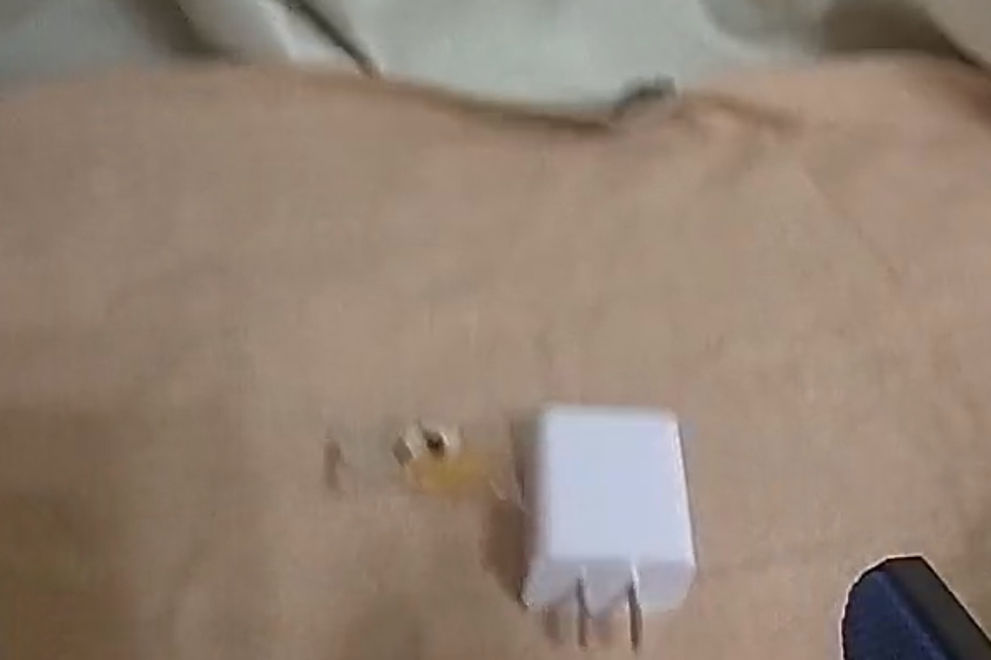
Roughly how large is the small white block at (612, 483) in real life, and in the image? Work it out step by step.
True size ≈ 5.1 cm
Edges: (607, 613), (616, 408)
Size in the image = sqrt((616 - 607)^2 + (613 - 408)^2) = 205 px
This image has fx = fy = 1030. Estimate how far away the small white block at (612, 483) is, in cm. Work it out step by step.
Depth = focal length * true size / size in the image = 1030 * 5.1 / 205 = 25.6 cm
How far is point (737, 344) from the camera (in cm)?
30.3
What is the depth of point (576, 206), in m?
0.352
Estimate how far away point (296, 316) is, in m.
0.310
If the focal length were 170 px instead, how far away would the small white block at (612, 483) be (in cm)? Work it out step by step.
Depth = focal length * true size / size in the image = 170 * 5.1 / 205 = 4.2 cm
